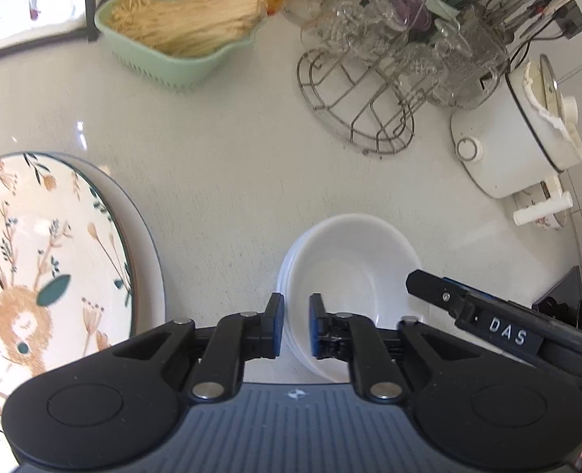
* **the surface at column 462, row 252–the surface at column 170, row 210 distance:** 33.5 centimetres
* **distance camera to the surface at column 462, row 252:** 34.2 centimetres
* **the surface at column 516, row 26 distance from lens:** 34.5 centimetres
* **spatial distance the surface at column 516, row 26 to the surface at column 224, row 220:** 62.3 centimetres
